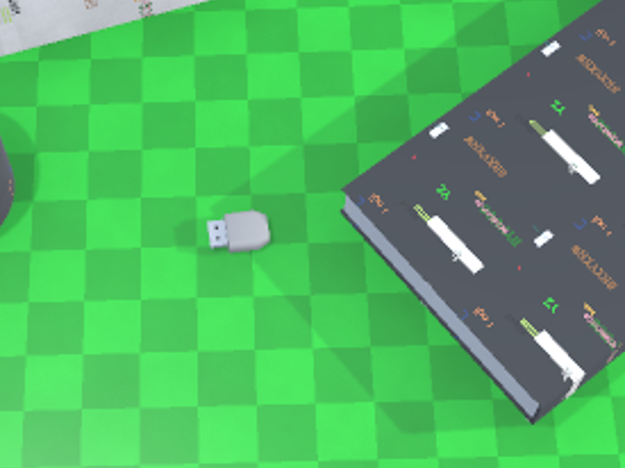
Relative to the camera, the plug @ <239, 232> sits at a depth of 73.9 centimetres.
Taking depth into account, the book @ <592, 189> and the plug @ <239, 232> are 17.7 centimetres apart.
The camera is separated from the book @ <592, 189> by 73.4 centimetres.
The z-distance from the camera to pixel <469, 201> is 73.0 centimetres.
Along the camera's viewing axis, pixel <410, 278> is 73.5 centimetres out.
